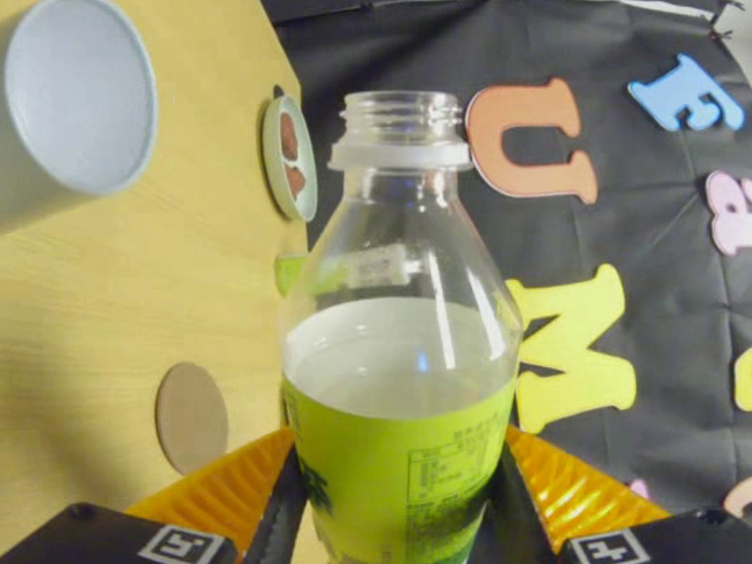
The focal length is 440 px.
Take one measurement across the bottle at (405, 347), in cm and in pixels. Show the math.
Actual size ≈ 5.4 cm
Opposite edges: (283, 347), (516, 347)
Size in pixels = 516 − 283 = 233 px
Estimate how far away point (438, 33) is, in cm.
85.4
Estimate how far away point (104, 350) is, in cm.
19.5
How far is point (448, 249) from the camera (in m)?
0.096
